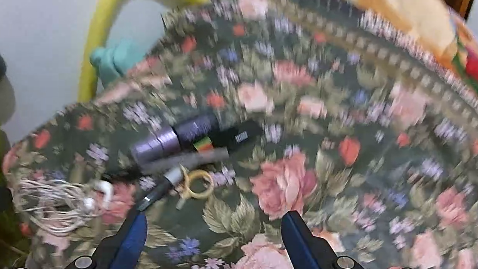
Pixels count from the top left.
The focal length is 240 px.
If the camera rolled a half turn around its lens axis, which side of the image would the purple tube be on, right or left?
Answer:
right
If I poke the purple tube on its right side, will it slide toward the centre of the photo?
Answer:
no
